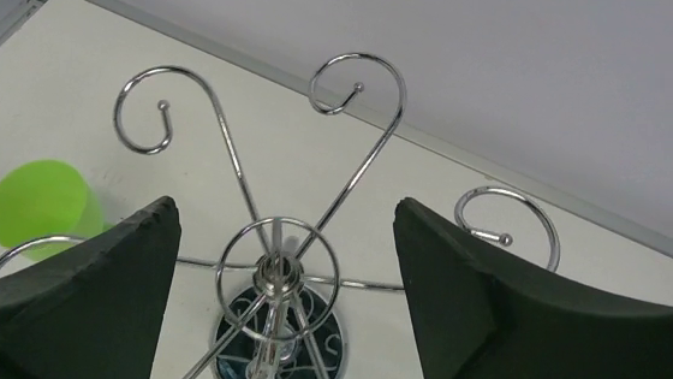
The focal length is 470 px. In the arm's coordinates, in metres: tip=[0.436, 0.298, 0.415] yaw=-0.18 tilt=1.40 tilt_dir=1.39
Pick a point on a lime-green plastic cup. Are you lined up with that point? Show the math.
Lime-green plastic cup: pixel (42, 199)
Spot straight below the gripper: (282, 273)
Error right in the picture ~ -0.222 m
Error up in the picture ~ 0.117 m
Picture right, in the arm's axes = (cos(yaw), sin(yaw)) = (cos(-0.18), sin(-0.18)) = (0.984, -0.179)
Picture up, in the arm's axes = (-sin(yaw), cos(yaw)) = (0.179, 0.984)
Move = error right * picture right + error up * picture up = -0.222 * (0.984, -0.179) + 0.117 * (0.179, 0.984) = (-0.198, 0.155) m
New position = tip + move = (0.436, 0.298) + (-0.198, 0.155) = (0.238, 0.453) m
Length of the move = sqrt((-0.198)**2 + 0.155**2) = 0.251 m
Lined up (within 0.02 m)? 0.251 >= 0.02, so no
